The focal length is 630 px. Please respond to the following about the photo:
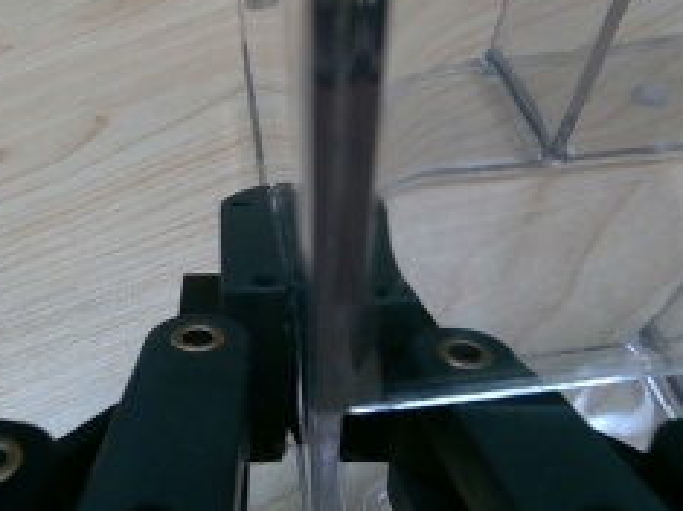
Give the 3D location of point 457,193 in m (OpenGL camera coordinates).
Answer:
(0.030, 0.017, -0.175)

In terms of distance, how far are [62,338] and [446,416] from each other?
0.110 metres

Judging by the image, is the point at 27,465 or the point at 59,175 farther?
the point at 59,175

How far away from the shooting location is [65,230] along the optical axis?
0.166 meters

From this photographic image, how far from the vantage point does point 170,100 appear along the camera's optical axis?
0.655 ft

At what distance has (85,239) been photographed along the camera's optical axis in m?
0.164

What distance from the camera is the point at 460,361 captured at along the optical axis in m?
0.078

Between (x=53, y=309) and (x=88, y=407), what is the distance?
30 mm

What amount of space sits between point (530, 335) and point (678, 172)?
0.073 meters

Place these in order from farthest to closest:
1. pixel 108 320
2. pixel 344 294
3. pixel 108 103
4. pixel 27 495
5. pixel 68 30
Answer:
pixel 68 30
pixel 108 103
pixel 108 320
pixel 344 294
pixel 27 495

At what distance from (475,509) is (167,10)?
0.220 meters

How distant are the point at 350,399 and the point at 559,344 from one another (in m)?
0.076

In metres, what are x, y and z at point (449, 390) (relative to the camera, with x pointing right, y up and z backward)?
(0.012, -0.015, -0.073)

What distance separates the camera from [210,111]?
7.75 inches

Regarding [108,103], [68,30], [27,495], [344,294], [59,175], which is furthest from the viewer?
[68,30]

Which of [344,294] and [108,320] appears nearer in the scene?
[344,294]

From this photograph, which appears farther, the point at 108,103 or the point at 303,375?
the point at 108,103

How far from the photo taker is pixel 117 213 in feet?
0.559

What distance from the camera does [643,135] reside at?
0.189m

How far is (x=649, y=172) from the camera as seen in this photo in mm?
180

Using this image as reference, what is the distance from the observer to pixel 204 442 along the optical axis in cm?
5.9

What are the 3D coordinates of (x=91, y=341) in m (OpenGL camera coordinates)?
(-0.061, -0.021, -0.146)

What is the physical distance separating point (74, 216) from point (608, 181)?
0.145 meters
